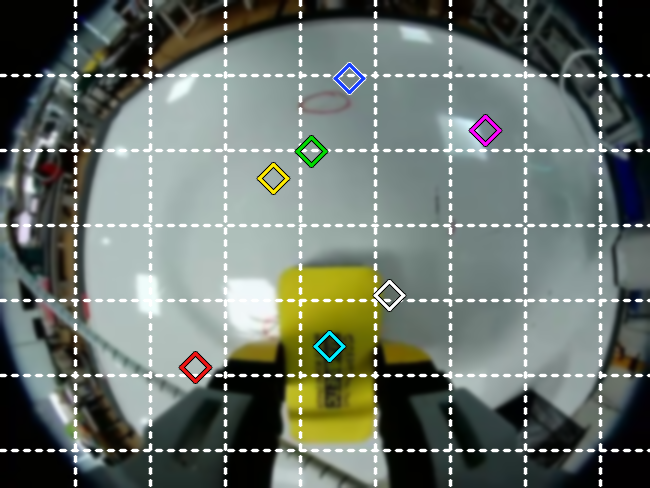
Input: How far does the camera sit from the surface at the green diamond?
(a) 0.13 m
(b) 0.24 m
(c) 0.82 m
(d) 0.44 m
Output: a
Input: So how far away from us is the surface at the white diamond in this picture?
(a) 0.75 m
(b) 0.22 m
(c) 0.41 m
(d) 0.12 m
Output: d
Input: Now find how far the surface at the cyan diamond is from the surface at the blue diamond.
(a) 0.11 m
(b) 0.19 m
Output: b
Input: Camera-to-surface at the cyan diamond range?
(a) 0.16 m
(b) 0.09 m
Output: b
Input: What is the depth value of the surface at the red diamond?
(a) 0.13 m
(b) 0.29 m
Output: a
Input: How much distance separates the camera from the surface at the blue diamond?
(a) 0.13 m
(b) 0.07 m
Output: a
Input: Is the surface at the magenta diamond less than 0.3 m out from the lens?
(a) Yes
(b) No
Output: a
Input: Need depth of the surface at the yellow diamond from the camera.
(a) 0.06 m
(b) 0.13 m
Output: b
